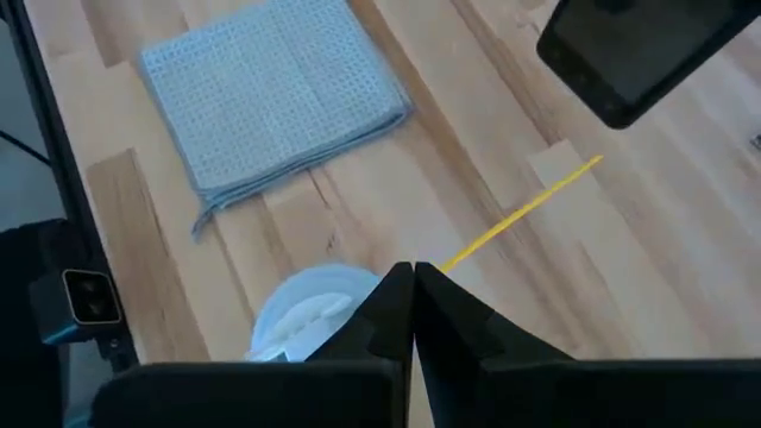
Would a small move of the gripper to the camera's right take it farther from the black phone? No
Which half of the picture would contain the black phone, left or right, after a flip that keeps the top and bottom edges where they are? Left
